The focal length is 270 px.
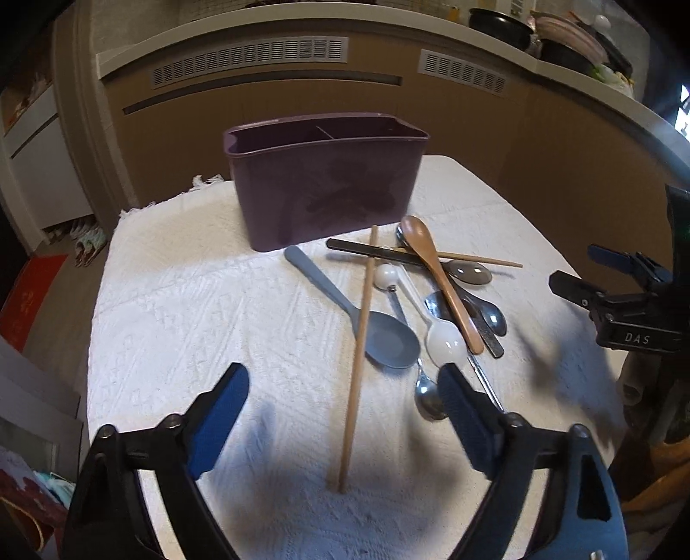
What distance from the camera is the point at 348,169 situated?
0.707 ft

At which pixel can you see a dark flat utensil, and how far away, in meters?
[388,256], 0.239 meters

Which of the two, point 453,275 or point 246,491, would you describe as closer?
point 246,491

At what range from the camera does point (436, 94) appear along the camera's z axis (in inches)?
22.43

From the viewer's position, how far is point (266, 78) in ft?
1.732

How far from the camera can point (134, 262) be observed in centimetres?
23.5

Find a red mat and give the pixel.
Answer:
[30, 280]

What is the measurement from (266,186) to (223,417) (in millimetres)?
176

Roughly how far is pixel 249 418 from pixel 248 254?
0.157 meters

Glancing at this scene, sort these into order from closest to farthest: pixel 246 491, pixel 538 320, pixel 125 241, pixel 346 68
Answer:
pixel 246 491 → pixel 538 320 → pixel 125 241 → pixel 346 68

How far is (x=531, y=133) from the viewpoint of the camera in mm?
564

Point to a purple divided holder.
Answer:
[326, 181]

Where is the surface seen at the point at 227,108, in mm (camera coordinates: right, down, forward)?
(-341, -542, 583)

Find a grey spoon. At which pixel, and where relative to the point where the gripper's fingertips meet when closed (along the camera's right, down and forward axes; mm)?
[380,331], offset (27, -6, 67)

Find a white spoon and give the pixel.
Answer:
(444, 340)

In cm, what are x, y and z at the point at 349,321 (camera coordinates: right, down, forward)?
(0.4, 2.2, 21.3)

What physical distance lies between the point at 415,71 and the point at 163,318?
0.793 meters

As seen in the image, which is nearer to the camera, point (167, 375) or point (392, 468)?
point (392, 468)

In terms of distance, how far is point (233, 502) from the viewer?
0.120 m

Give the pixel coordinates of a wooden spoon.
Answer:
(439, 275)

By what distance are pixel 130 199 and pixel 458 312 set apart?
1.126 meters

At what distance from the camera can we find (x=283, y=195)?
0.211 metres

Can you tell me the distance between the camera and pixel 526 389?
179mm
